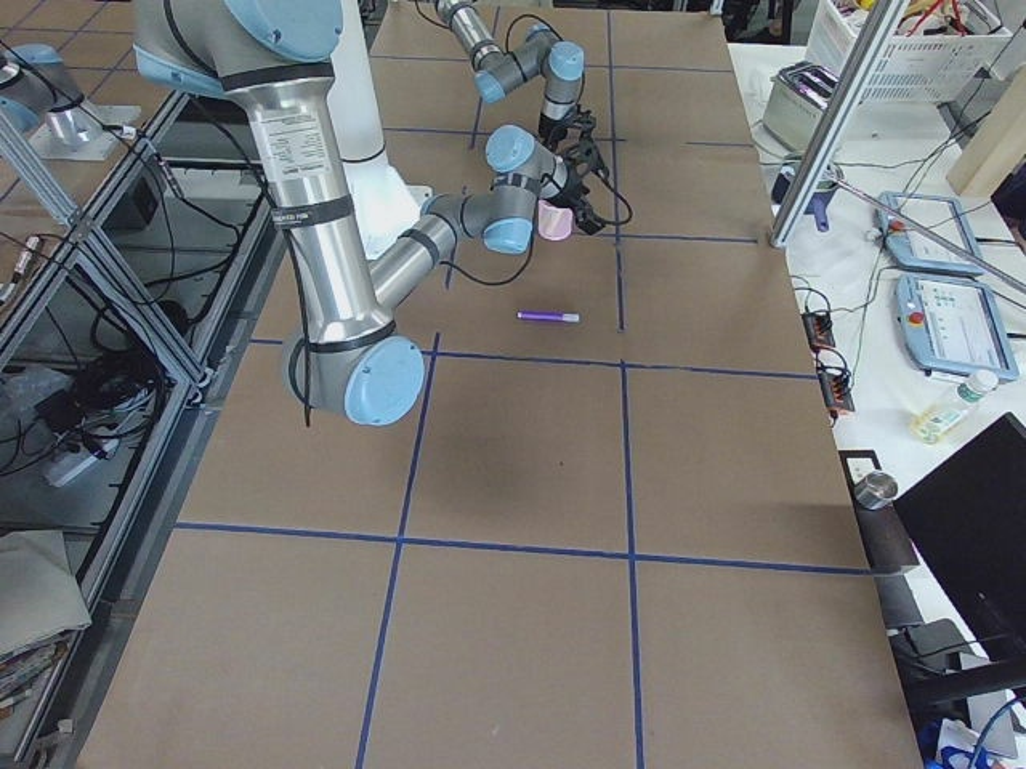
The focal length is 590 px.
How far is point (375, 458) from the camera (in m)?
1.117
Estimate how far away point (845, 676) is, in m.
0.907
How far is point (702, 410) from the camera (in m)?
1.181
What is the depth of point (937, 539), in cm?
92.2
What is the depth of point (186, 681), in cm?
90.2
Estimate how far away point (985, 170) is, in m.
1.649
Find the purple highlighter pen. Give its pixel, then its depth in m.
(541, 316), 1.307 m
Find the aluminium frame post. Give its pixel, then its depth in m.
(882, 28), 1.015 m
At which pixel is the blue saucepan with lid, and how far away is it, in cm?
(824, 193), 164.0 cm
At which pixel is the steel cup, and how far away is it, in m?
(877, 491), 1.093 m
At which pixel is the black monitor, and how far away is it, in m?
(965, 513), 0.852 m
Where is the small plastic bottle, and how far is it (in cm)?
(938, 418), 119.2 cm
